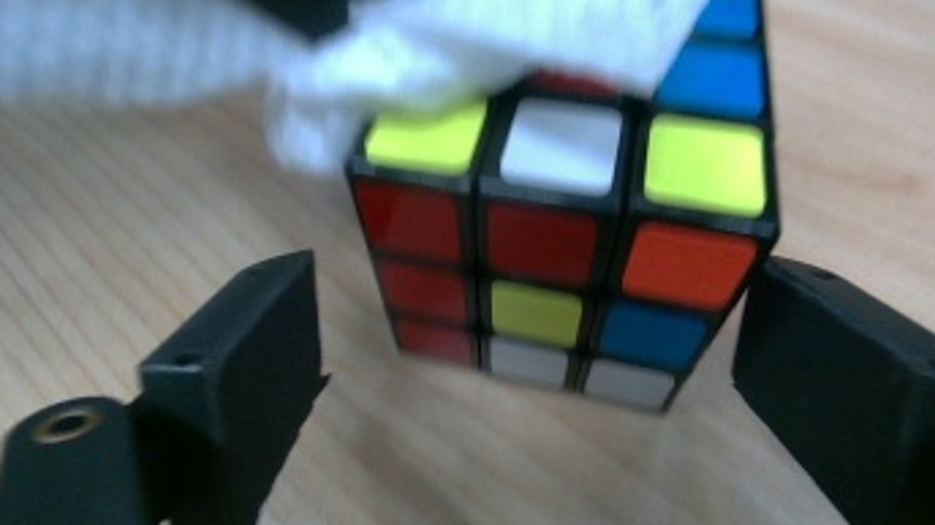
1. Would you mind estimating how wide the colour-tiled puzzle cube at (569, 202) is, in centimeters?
6.0 cm
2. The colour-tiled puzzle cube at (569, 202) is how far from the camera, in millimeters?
67 mm
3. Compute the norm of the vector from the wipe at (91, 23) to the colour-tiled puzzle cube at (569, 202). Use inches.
2.5 in
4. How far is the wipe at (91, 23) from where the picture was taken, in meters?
0.073 m
